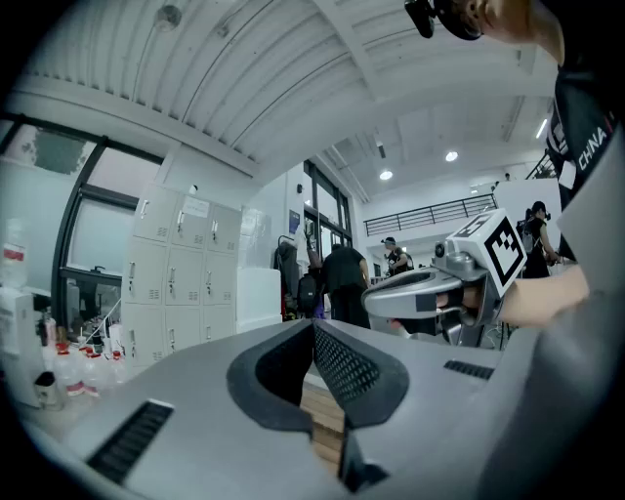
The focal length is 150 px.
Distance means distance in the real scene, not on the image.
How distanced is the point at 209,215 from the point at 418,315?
1480 millimetres

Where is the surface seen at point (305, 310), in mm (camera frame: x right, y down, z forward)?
(-102, 903, 1998)

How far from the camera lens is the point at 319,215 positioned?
4.251m

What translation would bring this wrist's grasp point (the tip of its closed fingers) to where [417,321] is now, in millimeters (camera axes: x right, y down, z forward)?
(120, 38, 36)

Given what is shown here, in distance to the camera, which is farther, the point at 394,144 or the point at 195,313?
the point at 394,144

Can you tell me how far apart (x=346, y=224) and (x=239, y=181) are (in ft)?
15.823

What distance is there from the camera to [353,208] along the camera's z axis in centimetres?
638.0

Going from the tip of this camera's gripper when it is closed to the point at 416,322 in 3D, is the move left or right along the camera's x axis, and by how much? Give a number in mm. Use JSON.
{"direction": "right", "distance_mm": 120}

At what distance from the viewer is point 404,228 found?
6.104 m

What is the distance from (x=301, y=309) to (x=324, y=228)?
9.673 feet

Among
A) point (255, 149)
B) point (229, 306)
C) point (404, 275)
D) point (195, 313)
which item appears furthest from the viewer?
point (255, 149)

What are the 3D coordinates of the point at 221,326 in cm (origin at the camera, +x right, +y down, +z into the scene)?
(-79.8, 70.3, 108.2)

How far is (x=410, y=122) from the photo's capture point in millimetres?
3704

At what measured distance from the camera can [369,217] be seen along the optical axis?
7.015m

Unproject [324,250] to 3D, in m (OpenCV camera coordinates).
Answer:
(0.366, 0.115, 4.349)

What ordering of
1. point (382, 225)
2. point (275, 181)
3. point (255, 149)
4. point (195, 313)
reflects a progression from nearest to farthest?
point (195, 313) < point (255, 149) < point (275, 181) < point (382, 225)

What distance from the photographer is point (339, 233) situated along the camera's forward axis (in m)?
5.327

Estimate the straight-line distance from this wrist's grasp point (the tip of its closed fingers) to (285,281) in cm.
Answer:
195.3

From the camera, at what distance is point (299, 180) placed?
316.4cm

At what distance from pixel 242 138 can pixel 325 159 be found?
11.970 feet

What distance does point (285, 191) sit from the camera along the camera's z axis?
273.1cm

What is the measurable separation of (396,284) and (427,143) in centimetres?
754.0

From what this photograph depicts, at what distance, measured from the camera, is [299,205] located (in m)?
3.014

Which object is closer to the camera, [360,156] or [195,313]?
[195,313]

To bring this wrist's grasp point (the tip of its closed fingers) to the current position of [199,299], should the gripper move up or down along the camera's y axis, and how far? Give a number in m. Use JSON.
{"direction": "down", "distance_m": 0.370}

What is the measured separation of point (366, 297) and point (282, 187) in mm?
2854

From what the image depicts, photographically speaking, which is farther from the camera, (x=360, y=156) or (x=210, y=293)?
(x=360, y=156)
